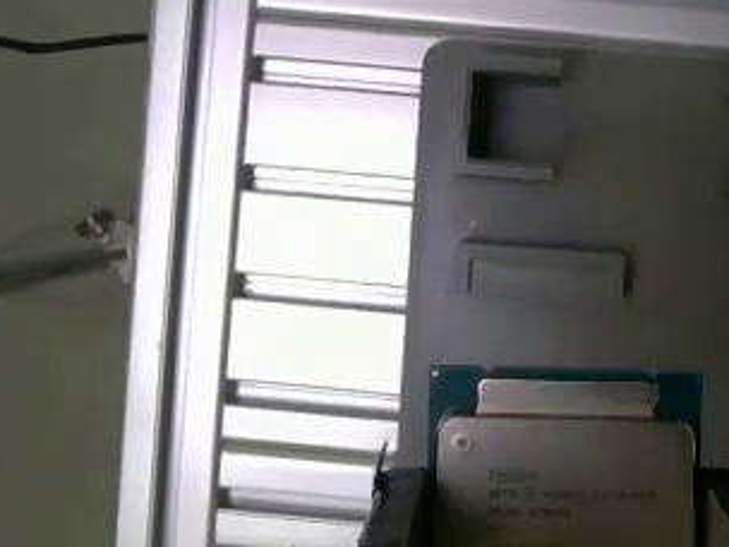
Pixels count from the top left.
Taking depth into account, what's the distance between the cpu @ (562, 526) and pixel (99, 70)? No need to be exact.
115 cm.
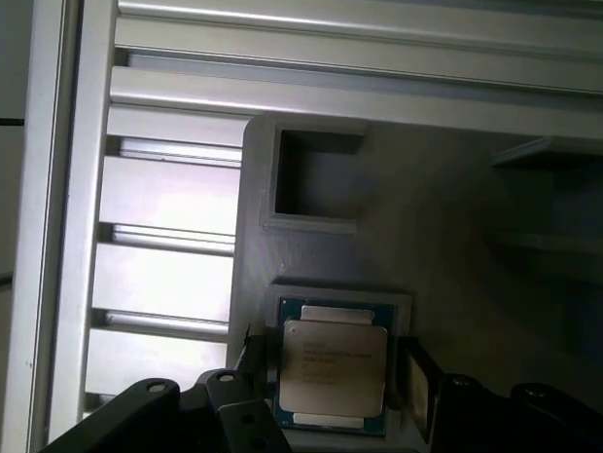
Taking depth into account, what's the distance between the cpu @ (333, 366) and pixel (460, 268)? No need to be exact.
7 cm.
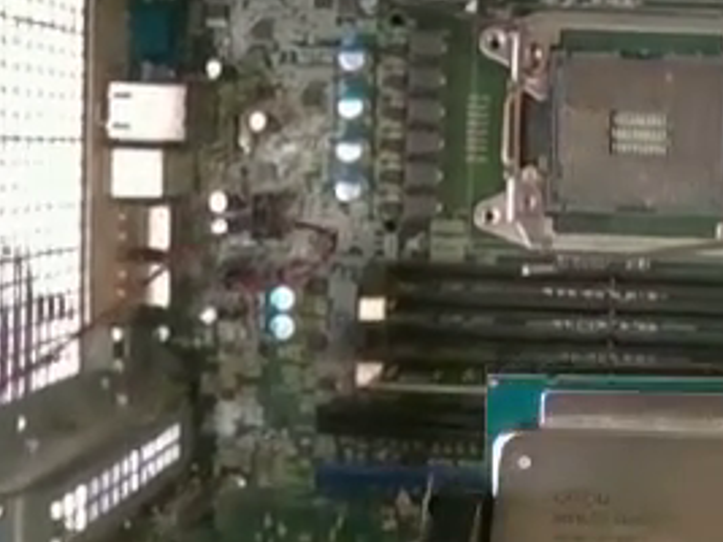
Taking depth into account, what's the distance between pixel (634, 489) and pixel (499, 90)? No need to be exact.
21 cm.
